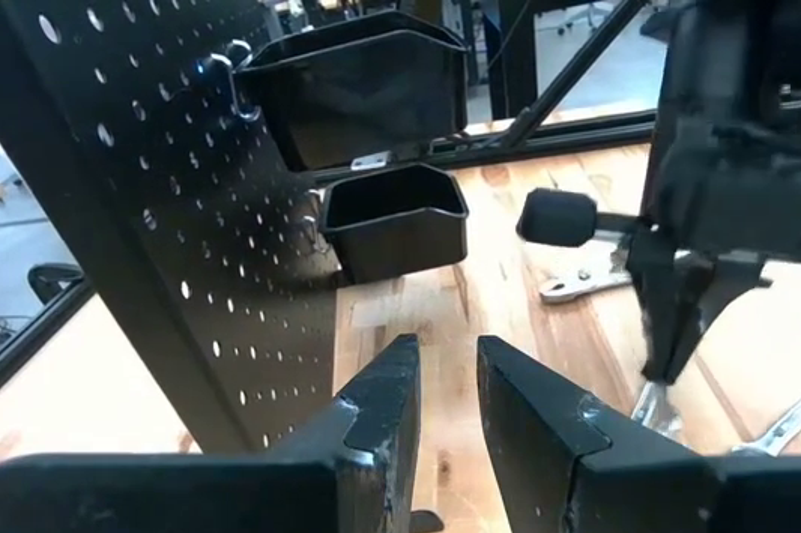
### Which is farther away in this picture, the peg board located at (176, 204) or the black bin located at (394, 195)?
The black bin

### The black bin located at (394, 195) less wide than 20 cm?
Yes

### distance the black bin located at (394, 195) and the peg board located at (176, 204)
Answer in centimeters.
27.1 cm

